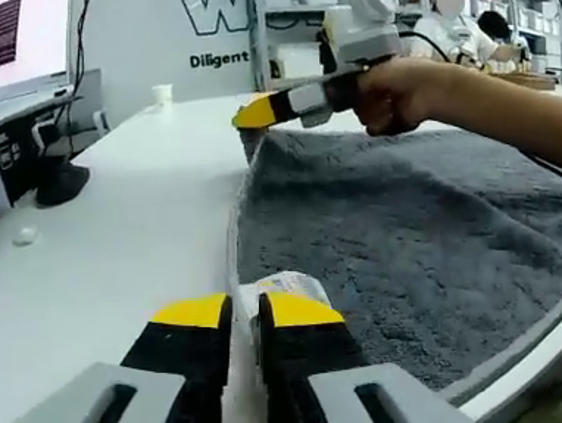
State how much farther from the camera the laptop located at [0, 53] is than the grey towel located at [427, 230]. [centimeters] No need to be exact. Use a full sentence.
=> Seen from the camera, the laptop located at [0, 53] lies further off than the grey towel located at [427, 230] by about 7 cm.
what's the real distance the grey towel located at [427, 230] to the white table located at [89, 260]
[centimeters] No need to be exact. Use a full sentence.
=> The estimated distance from the white table located at [89, 260] to the grey towel located at [427, 230] is 26 cm.
What's the spatial distance between the laptop located at [0, 53] and the spot at pixel [393, 201], in centimeters? No need to be exact. Use a full sentence.
=> Measured point to point, the laptop located at [0, 53] and the spot at pixel [393, 201] are 57 cm apart.
Could you figure out which of the white table located at [89, 260] and the spot at pixel [467, 355] is farther away? Use a full sentence.
=> Between the spot at pixel [467, 355] and the white table located at [89, 260], the one that lies farther from the camera is the white table located at [89, 260].
The spot at pixel [406, 313] and the spot at pixel [297, 21]: which one is nearer to the camera? Use a full sentence.
=> Of the spot at pixel [406, 313] and the spot at pixel [297, 21], the shallower in depth is the spot at pixel [406, 313].
Answer this for the image: the spot at pixel [203, 193] closer to the camera than the spot at pixel [393, 201]?
=> No.
Quick one: depth of the spot at pixel [452, 140], in centimeters? No need to be exact. Use a full sentence.
=> Seen from the camera, the spot at pixel [452, 140] lies at a depth of 40 cm.
